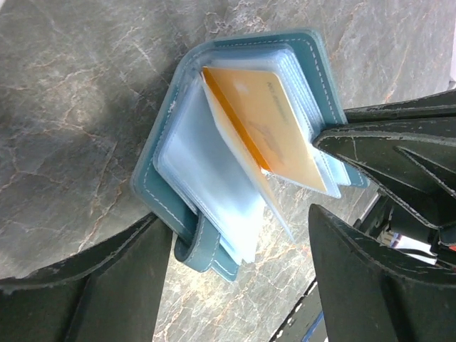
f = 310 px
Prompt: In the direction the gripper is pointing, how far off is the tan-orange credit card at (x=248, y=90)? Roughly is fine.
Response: 3 centimeters

